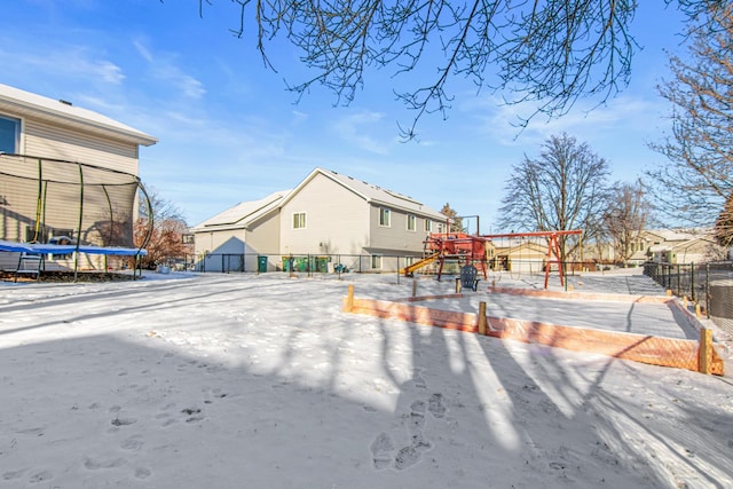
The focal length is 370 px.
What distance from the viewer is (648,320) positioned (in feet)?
25.7

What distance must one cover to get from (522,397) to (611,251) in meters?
68.3

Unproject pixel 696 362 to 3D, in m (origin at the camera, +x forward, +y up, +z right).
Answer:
(4.50, -1.45, 4.07)

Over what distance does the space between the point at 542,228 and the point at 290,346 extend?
93.0 feet

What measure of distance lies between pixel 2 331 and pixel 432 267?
75.6 feet

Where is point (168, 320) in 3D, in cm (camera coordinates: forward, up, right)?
(555, -115, -301)

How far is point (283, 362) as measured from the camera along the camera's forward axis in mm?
4094

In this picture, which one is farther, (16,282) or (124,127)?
(124,127)

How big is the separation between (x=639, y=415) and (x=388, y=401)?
90.8 inches

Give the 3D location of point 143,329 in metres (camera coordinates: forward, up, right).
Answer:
(4.94, -1.15, -3.01)

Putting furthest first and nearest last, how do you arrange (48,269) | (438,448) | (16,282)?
(48,269) → (16,282) → (438,448)

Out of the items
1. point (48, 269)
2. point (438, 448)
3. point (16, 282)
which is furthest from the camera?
point (48, 269)

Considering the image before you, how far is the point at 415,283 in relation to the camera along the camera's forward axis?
997 centimetres

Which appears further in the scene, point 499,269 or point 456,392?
point 499,269

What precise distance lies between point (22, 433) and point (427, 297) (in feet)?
27.3

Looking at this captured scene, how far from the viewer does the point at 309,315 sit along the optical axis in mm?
6715

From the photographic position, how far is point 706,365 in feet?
14.4

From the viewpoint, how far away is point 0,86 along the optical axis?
13.4m

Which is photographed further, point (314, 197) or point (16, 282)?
point (314, 197)

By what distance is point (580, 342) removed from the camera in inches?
206

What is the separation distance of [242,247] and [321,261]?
537 cm

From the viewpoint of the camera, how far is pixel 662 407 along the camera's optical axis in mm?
3527

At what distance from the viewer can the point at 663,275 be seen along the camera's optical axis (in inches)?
616
